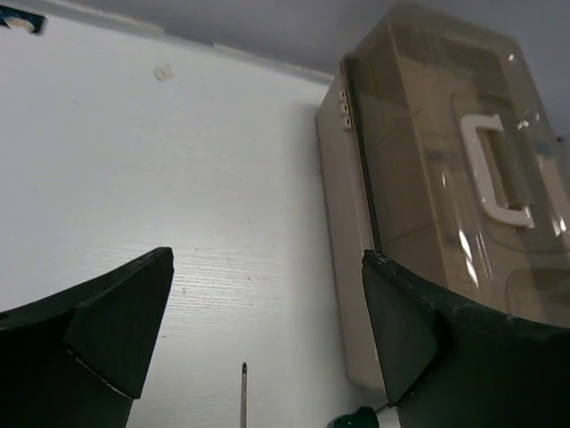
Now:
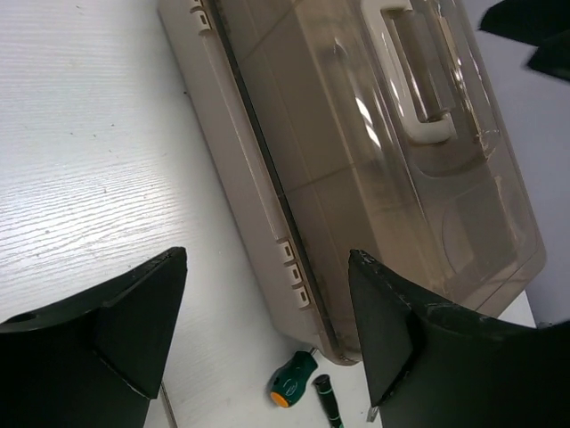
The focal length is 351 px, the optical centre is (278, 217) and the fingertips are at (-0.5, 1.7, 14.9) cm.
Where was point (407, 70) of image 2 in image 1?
[493, 171]
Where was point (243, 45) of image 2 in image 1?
[372, 139]
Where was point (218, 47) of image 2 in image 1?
[354, 140]
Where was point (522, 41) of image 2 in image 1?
out of view
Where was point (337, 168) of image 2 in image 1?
[425, 224]
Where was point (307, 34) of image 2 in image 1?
[419, 138]
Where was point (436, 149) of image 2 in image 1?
[517, 233]
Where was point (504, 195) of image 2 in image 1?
out of view
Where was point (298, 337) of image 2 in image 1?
[367, 383]
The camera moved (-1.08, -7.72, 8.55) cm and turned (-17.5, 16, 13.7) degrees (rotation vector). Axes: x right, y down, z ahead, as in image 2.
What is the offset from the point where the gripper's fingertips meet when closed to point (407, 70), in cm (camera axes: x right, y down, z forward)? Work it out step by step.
Same point in image 1: (493, 171)
Lens distortion: small
Corrected for the turn = (493, 171) rotated by (17.5, -16, -13.7) degrees = (362, 27)
Disparity in x = 362 - 407 = -45 px
Pixels from centre = 362 - 278 = 84 px
Depth = (focal length · move right - pixels from centre · move ahead) / disparity = (351 · (-1.08) - 84 · 8.55) / (-45) = (-379.08 - 718.2) / (-45) = -1097.28 / (-45) = 24.4 cm
Right of the camera ≈ 9.1 cm
Down from the camera ≈ -10.3 cm
Offset = (right, down, depth) - fingertips = (9.1, -10.3, 24.4) - (-0.5, 1.7, 14.9) = (9.6, -12.0, 9.5) cm
Would closing now pinch that exact spot? no
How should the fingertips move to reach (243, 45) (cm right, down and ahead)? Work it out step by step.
Same point in image 1: (372, 139)
Lens distortion: small
Corrected for the turn = (372, 139) rotated by (17.5, -16, -13.7) degrees = (241, 8)
Disparity in y = 8 - 45 = -37 px
Pixels from centre = 8 - 217 = -209 px
Depth = (focal length · move down - pixels from centre · move ahead) / disparity = (351 · (-7.72) - (-209) · 8.55) / (-37) = (-2709.72 - (-1786.95)) / (-37) = -922.77 / (-37) = 24.9 cm
Right of the camera = (x - centre x) · depth / focal length = (243 - 278) · 24.9 / 351 = -2.5 cm
Down from the camera = (y - centre y) · depth / focal length = (45 - 217) · 24.9 / 351 = -12.2 cm
Offset = (right, down, depth) - fingertips = (-2.5, -12.2, 24.9) - (-0.5, 1.7, 14.9) = (-2.0, -13.9, 10.0) cm
Would closing now pinch that exact spot? no
